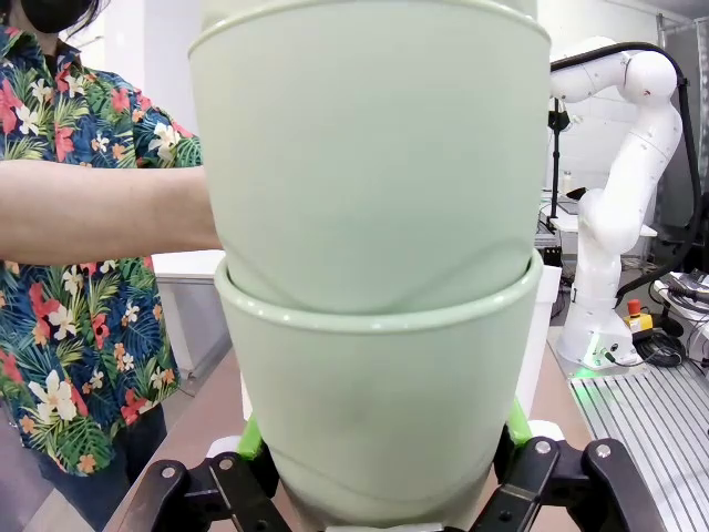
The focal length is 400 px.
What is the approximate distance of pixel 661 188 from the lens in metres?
3.23

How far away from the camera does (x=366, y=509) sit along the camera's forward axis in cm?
8.8

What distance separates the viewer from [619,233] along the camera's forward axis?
678mm

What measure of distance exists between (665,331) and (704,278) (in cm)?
33.1

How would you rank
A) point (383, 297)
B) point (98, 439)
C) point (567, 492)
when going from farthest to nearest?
1. point (98, 439)
2. point (567, 492)
3. point (383, 297)

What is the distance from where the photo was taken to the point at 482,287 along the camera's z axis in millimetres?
71

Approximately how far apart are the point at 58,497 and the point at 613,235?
2.18 m

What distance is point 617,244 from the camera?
690 millimetres

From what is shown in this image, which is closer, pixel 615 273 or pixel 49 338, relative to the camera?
pixel 49 338

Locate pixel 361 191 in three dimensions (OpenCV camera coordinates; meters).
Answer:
(0.001, -0.013, 0.061)

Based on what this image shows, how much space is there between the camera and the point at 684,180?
9.466ft

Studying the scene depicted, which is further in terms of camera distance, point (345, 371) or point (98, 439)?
point (98, 439)

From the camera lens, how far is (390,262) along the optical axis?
65 millimetres

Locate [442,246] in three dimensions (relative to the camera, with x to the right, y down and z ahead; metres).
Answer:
(0.014, -0.005, 0.065)

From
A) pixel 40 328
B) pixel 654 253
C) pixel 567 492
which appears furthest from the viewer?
pixel 654 253

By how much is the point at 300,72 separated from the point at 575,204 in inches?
106.04

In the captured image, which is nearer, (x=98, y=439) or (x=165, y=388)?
(x=98, y=439)

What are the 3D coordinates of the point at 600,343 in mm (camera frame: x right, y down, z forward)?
(574, 162, 816)

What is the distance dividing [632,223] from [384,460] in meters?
0.81

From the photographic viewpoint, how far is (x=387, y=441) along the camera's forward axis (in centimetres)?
7.8

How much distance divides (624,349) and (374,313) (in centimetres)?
101.1

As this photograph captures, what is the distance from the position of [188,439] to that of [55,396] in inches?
8.36

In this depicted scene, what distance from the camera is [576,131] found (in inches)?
123.41
